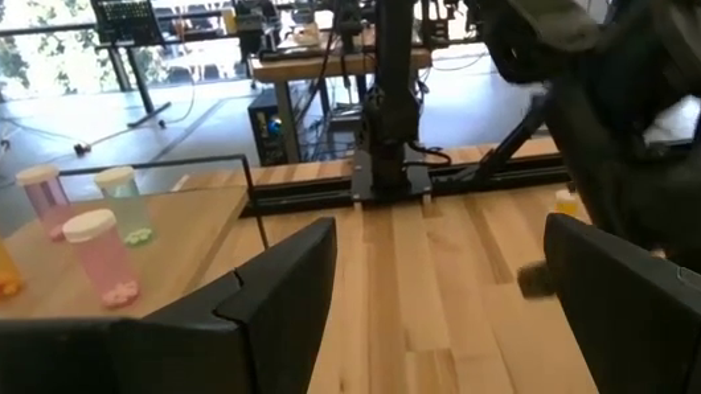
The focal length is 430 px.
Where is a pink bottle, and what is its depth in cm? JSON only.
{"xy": [91, 233], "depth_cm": 25.6}
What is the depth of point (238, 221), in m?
0.665
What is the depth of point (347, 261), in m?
0.550
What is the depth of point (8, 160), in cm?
325.0
